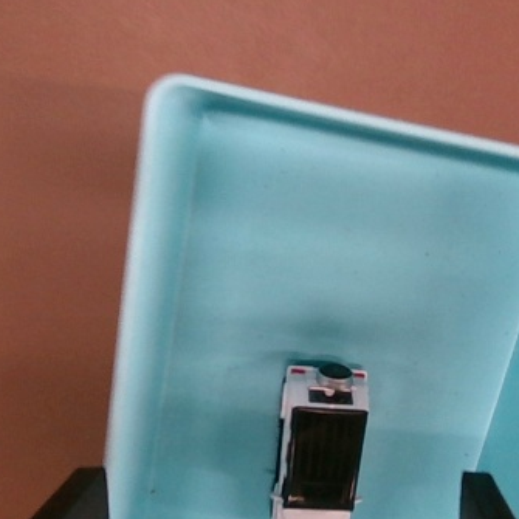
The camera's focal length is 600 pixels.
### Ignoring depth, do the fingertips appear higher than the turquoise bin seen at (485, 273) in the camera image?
No.

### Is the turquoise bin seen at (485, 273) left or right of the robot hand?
It's right for the turquoise bin seen at (485, 273).

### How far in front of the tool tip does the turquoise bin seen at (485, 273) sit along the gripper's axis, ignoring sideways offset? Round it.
8 inches more.

